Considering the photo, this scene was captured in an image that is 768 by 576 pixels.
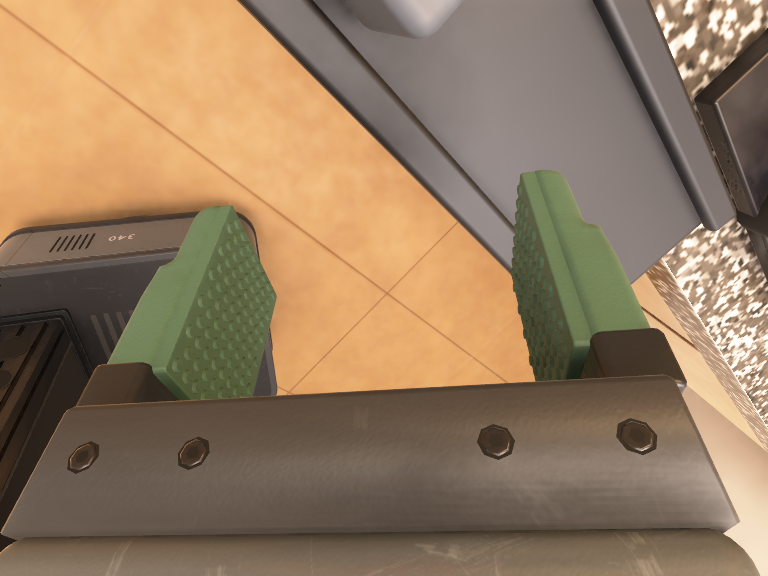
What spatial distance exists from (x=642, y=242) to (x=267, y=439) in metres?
0.224

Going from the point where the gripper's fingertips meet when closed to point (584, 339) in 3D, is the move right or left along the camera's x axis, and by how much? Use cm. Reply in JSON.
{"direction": "right", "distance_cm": 3.5}

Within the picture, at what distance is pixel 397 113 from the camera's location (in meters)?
0.153

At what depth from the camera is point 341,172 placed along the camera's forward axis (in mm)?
1121

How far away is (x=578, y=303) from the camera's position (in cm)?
8.3

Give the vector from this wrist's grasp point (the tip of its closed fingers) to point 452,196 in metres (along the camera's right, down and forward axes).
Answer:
(0.027, -0.022, 0.044)

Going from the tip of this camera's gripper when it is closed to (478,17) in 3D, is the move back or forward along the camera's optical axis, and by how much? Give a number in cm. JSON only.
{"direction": "forward", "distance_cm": 2.1}

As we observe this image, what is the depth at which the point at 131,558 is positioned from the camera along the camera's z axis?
5.7cm

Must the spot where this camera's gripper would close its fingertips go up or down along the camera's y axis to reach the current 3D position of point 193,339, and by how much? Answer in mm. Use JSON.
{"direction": "down", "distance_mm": 24}

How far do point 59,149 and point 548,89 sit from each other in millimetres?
1068

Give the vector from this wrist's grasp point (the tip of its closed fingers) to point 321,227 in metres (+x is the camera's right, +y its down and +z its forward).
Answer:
(-0.162, -0.144, 1.050)

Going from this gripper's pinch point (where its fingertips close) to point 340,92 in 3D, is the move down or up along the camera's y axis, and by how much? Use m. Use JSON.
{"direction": "up", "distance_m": 0.049}

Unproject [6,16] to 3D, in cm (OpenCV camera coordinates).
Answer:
(-66.7, -48.0, 80.3)

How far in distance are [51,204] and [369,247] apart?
73.2 cm

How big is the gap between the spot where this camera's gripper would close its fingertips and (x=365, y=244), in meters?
1.119

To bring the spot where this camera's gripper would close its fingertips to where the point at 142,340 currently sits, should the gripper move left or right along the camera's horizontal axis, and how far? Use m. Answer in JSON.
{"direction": "left", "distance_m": 0.048}

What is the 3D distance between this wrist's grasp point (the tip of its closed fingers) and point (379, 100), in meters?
0.052

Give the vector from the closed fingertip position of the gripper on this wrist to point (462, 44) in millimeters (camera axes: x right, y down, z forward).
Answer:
(27, -70, 24)

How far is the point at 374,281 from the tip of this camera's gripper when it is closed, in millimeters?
1185

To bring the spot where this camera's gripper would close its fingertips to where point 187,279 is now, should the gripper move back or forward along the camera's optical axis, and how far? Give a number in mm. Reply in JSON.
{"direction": "back", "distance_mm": 28}
